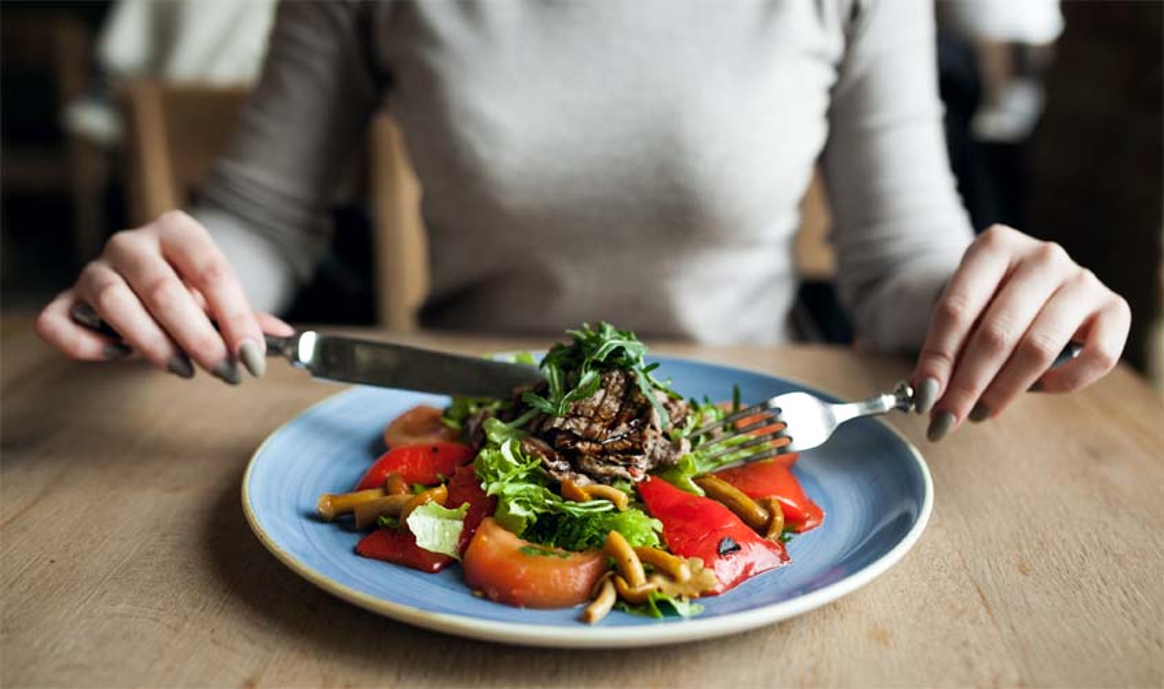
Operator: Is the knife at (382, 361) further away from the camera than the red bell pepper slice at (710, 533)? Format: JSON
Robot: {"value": true}
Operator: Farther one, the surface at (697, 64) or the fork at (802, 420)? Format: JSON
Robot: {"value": "surface at (697, 64)"}
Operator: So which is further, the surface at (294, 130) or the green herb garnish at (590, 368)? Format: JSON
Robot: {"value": "surface at (294, 130)"}
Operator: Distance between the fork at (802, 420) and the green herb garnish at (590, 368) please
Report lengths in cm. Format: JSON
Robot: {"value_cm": 9.1}
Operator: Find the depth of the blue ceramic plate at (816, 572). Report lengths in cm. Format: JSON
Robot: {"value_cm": 50.5}
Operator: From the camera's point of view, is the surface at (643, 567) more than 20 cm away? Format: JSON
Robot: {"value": true}
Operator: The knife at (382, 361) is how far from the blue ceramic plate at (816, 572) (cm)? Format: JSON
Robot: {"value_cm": 22.3}
